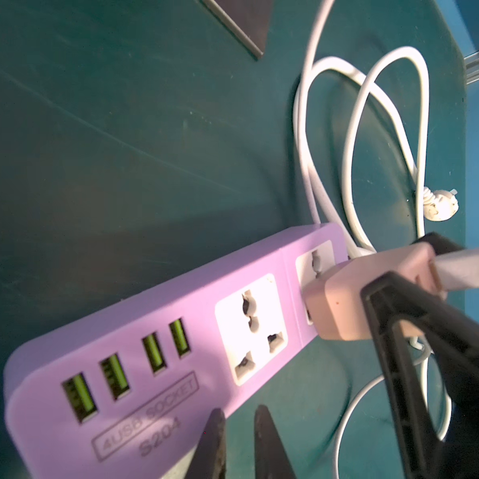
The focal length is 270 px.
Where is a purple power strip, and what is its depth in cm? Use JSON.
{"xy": [131, 440], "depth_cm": 7.7}
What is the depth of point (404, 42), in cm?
28.2
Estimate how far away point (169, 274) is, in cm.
11.8
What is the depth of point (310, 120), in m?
0.181
